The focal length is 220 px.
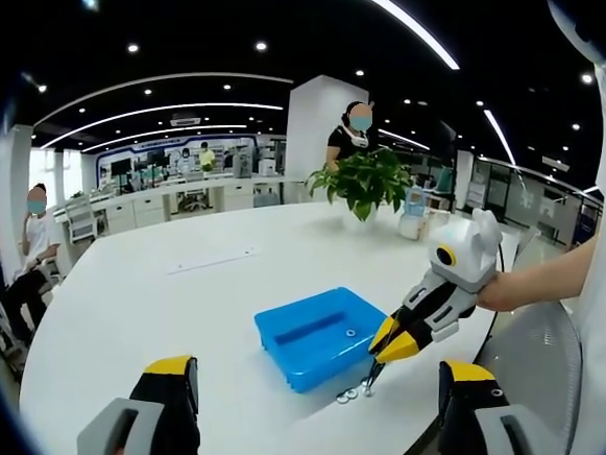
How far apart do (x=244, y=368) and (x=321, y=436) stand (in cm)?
14.0

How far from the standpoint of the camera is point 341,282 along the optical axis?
0.482 meters

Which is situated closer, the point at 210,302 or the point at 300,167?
the point at 210,302

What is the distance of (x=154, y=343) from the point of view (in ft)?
0.863

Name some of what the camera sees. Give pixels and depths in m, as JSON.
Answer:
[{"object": "potted plant", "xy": [363, 182], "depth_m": 0.685}, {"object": "loose washers", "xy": [347, 397], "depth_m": 0.205}]

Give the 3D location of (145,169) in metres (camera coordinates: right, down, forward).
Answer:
(-3.774, -1.502, 4.164)

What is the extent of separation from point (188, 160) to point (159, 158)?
0.784 metres

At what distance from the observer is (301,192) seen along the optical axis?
10.972 feet

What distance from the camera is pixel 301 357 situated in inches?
10.66

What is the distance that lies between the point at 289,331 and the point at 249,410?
145mm

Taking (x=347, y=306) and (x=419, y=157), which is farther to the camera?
(x=419, y=157)

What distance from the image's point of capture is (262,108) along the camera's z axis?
4.803 m

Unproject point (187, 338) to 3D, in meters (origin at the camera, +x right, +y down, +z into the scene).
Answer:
(-0.193, 0.172, 0.289)

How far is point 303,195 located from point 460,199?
179.34 inches

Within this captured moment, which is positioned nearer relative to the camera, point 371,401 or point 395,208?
point 371,401

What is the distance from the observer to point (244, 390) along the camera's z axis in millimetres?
212

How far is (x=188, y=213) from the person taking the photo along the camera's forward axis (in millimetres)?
4153

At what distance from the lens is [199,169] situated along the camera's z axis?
4.878 meters
